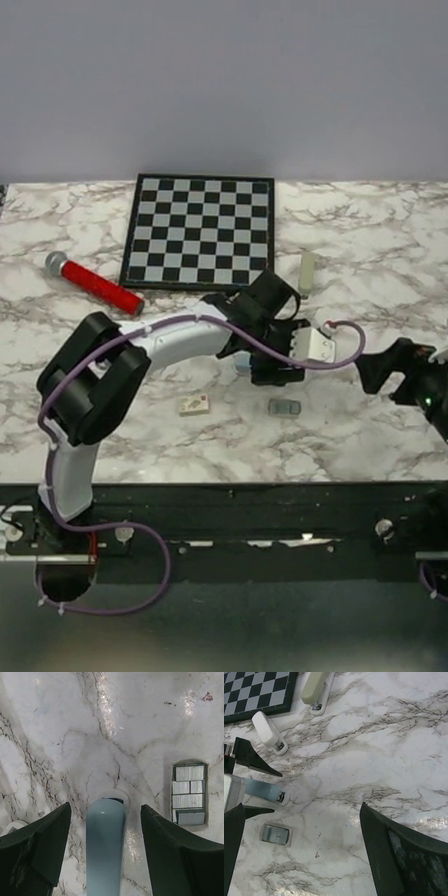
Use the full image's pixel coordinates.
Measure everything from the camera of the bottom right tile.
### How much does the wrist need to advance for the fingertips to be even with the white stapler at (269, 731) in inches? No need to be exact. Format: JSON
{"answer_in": 9}

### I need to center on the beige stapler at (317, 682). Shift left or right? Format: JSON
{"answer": "right"}

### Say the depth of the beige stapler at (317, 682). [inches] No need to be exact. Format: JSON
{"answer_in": 14}

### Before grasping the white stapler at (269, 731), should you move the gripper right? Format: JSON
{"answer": false}

